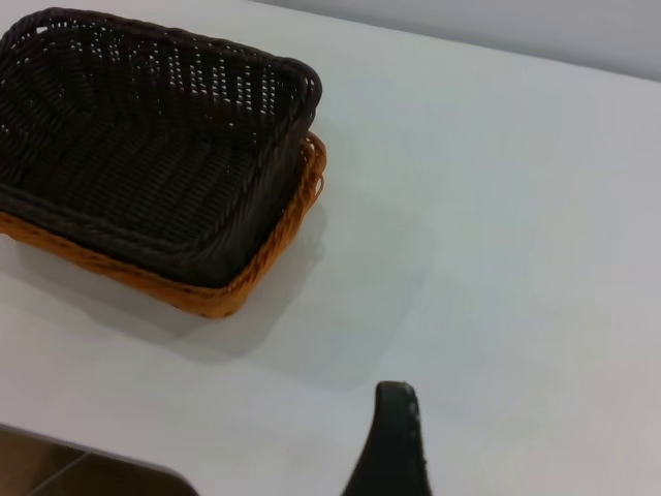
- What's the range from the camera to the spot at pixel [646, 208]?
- About 63.6 cm.
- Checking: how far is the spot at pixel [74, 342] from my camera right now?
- About 53.0 cm.
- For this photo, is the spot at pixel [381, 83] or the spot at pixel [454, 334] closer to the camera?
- The spot at pixel [454, 334].
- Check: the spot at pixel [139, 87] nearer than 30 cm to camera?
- No.
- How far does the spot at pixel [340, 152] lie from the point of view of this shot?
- About 66.1 cm.
